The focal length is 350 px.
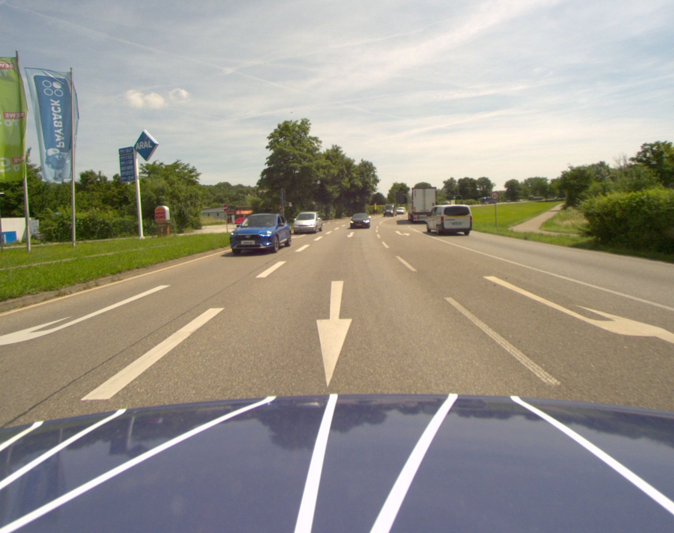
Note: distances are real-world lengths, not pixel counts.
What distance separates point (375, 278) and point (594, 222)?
10.0 m

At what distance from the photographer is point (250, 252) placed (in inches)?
635

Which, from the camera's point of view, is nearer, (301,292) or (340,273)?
(301,292)

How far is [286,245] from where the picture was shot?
17.0 metres

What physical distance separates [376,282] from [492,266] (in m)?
3.77

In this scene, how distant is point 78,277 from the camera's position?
29.5 feet

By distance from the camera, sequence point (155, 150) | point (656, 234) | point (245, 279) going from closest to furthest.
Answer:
point (245, 279), point (656, 234), point (155, 150)

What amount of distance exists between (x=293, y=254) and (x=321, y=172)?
34.8 metres

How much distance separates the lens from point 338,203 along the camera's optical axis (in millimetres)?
62814

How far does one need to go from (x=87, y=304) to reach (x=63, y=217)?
26.7 metres

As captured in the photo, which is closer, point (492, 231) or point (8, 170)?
point (8, 170)

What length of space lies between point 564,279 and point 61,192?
44305 mm

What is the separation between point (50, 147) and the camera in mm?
17663

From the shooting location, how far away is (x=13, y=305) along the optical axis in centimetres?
685

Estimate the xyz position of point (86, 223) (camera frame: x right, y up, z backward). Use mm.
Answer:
(-20667, 3587, -28706)

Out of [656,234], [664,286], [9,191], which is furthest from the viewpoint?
[9,191]

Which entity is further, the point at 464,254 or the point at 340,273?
the point at 464,254

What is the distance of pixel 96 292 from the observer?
863 cm

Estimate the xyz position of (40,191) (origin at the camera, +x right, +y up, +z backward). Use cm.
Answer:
(-2981, 746, -3448)

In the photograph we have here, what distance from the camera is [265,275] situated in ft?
33.1

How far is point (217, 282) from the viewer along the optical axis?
370 inches

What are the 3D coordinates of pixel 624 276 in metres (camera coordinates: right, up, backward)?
(6.60, -0.20, -8.28)

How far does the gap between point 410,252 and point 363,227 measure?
70.5 ft
